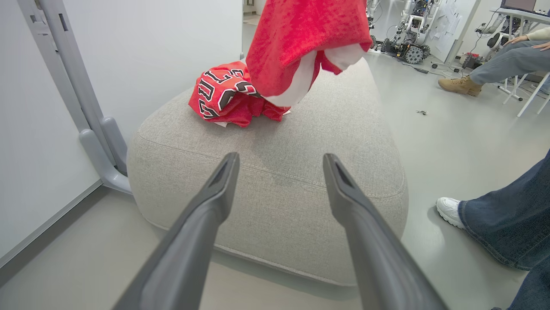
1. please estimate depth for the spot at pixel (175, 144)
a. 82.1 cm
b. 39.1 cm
b.
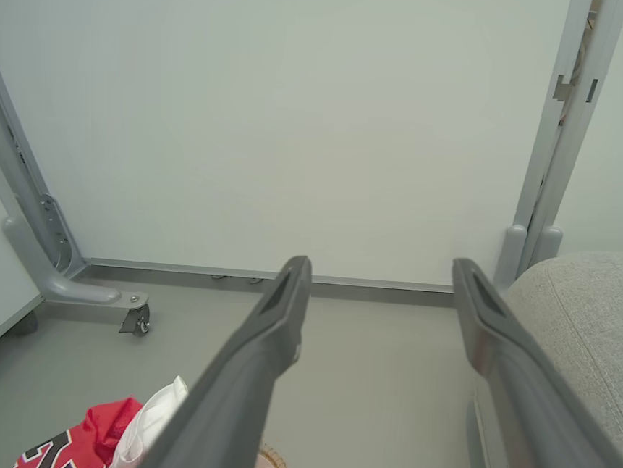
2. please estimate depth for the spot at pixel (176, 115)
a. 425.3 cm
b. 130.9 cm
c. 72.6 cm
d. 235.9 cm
c.
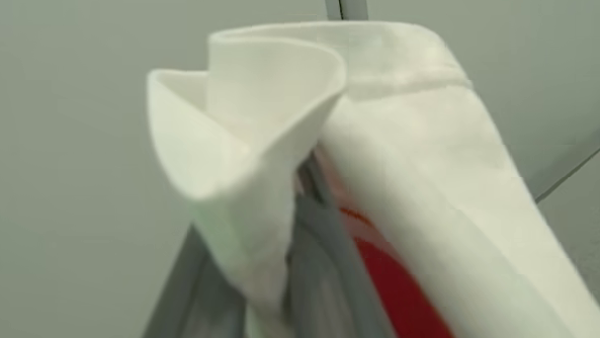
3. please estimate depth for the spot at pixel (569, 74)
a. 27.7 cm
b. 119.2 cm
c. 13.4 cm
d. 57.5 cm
b.
